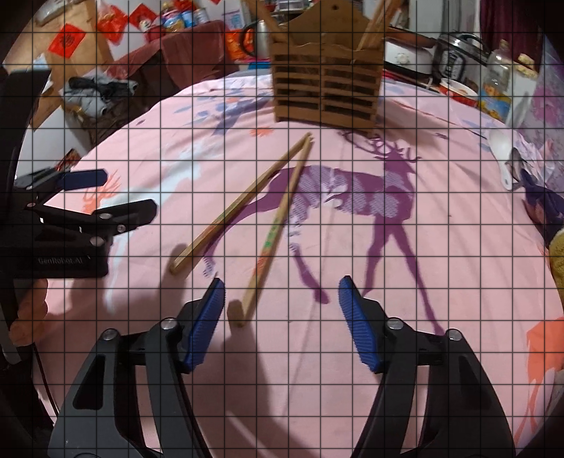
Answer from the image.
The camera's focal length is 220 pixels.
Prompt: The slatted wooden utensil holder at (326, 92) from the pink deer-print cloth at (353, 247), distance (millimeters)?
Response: Somewhere around 202 millimeters.

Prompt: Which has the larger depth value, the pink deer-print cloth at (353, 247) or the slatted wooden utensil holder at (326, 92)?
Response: I think the slatted wooden utensil holder.

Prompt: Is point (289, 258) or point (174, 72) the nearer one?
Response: Point (289, 258).

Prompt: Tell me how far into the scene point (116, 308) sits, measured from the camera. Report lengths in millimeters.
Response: Close to 120 millimeters.

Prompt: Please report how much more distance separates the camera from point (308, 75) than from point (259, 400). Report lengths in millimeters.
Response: It's 136 millimeters farther away.

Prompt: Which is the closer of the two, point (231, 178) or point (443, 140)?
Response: Point (231, 178) is closest.

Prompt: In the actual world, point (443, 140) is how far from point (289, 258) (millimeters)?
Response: approx 302 millimeters

